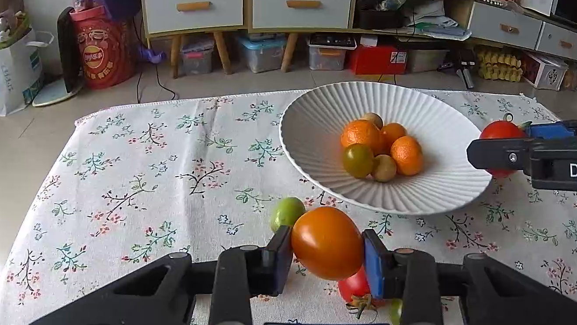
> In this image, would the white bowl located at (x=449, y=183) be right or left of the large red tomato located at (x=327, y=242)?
Right
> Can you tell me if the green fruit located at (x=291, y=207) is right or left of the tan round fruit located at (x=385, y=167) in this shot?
Left
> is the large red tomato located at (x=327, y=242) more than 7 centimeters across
No
